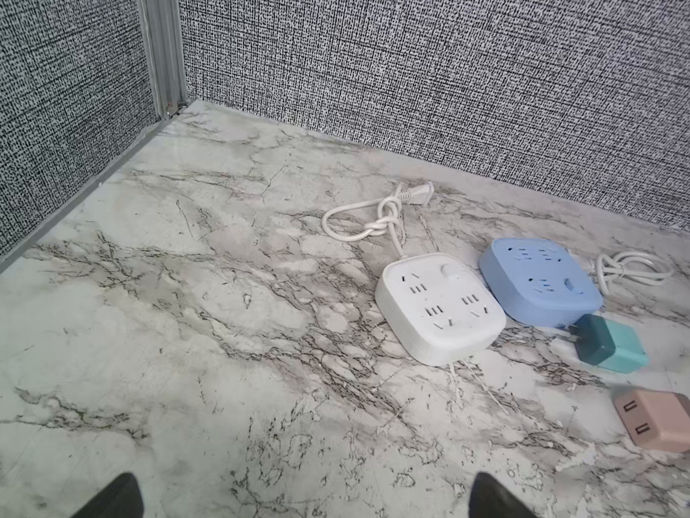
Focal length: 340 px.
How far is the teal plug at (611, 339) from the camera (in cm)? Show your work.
True size: about 4.4 cm
Edges: (603, 367), (617, 322)
Size in pixels = sqrt((617 - 603)^2 + (367 - 322)^2) = 47 px
Depth = focal length * true size / size in pixels = 340 * 4.4 / 47 = 31.8 cm
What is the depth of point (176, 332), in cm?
29.1
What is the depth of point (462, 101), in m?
0.511
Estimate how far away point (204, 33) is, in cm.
52.9
